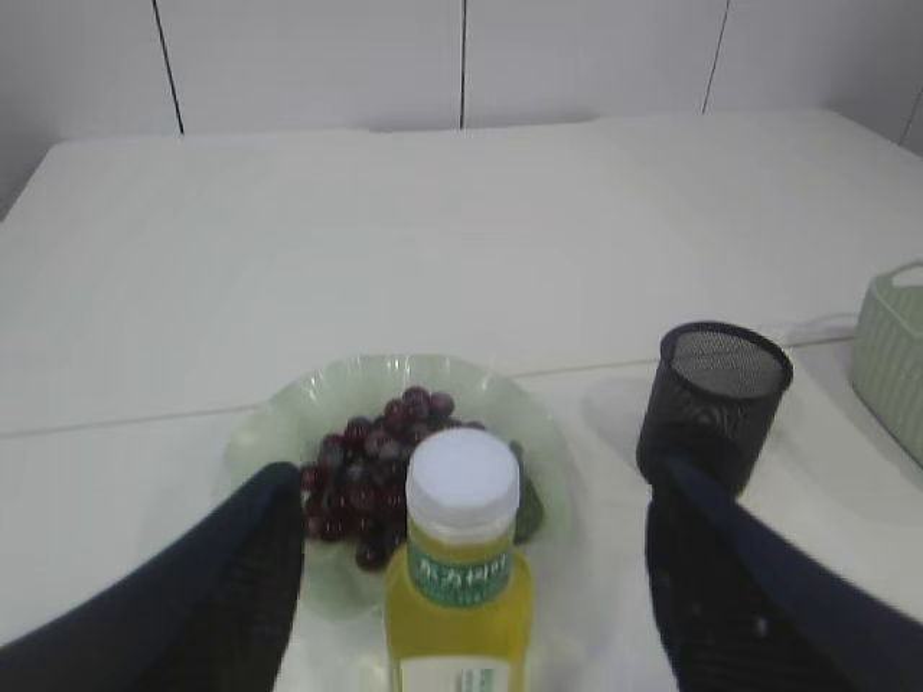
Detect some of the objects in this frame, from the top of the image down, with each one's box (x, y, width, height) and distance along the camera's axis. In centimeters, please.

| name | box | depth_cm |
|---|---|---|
| light green plastic basket | [851, 260, 72, 206] | 54.2 |
| black mesh pen holder | [637, 321, 156, 175] | 52.4 |
| light green bowl | [224, 355, 347, 265] | 48.8 |
| dark red grape bunch | [301, 386, 184, 185] | 43.9 |
| yellow bottle | [385, 430, 147, 262] | 26.5 |

